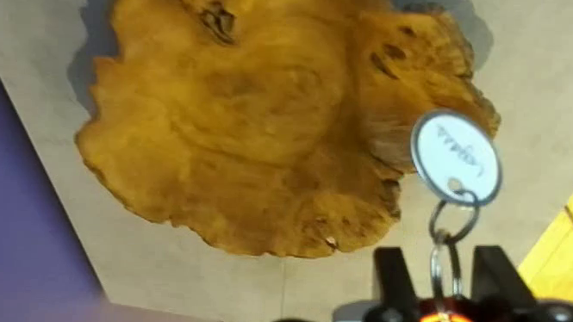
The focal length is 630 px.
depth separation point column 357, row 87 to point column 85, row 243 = 28.0 cm.
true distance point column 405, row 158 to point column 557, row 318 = 30.1 cm.
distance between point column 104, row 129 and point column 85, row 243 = 27.7 cm.
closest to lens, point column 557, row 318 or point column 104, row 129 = Point column 557, row 318.
